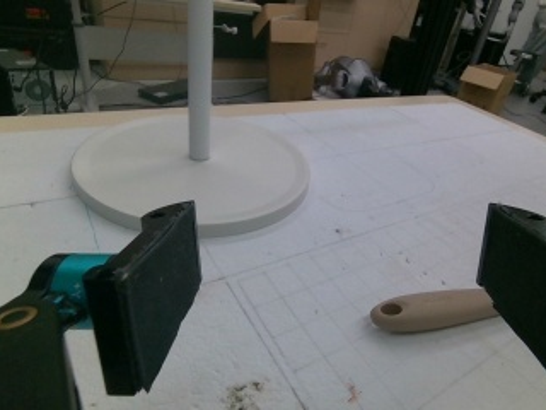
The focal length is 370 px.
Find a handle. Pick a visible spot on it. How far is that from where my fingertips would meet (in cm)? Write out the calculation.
Where the fingertips would meet: pixel (335, 229), depth ≈ 11.4 cm
Handle: pixel (430, 311), depth ≈ 22.8 cm
Forward = object depth - fingertip depth = 22.8 - 11.4 = 11.4 cm
Right of the fingertips ≈ 6.8 cm
Down from the fingertips ≈ 5.8 cm
Distance = √(forward² + right² + down²) = √(11.4² + 6.8² + 5.8²) = 14.5 cm
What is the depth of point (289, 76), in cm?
236.1
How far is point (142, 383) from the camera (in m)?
0.067
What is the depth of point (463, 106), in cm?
70.5
